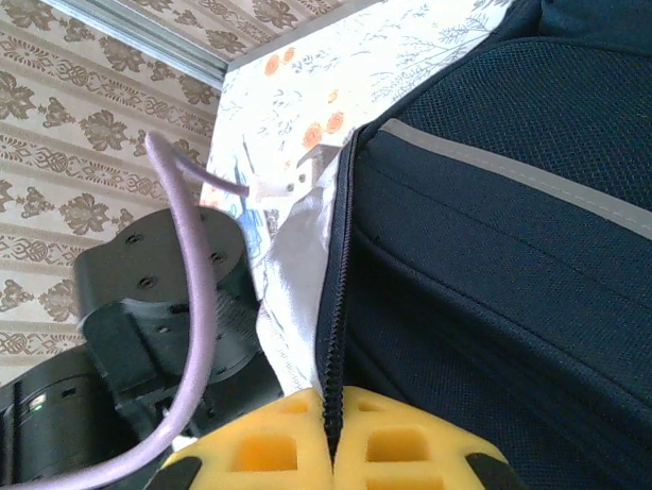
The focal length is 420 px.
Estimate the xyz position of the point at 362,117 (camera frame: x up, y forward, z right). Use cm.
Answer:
(14.5, 47.3, 4.2)

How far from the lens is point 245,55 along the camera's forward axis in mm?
719

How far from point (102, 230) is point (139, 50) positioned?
12.45 inches

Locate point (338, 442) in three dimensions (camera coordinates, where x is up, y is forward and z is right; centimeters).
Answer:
(-3.2, 6.7, 0.2)

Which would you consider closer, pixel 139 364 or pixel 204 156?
pixel 139 364

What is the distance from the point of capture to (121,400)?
16.7 cm

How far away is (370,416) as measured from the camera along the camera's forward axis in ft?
0.247

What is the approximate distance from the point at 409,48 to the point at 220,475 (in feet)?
1.526

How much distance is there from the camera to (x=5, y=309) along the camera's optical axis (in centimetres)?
60.6

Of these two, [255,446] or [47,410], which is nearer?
[255,446]

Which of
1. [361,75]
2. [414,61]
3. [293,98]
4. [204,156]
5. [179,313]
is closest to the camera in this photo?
[179,313]

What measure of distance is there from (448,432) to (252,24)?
715 millimetres

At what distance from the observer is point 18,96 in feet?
1.977

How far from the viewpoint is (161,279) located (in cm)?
15.1

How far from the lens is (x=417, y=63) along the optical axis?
429 mm

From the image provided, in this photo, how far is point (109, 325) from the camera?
0.480 feet

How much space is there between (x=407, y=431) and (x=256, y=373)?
0.139 metres

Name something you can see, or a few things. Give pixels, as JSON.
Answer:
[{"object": "purple cable", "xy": [202, 311]}]
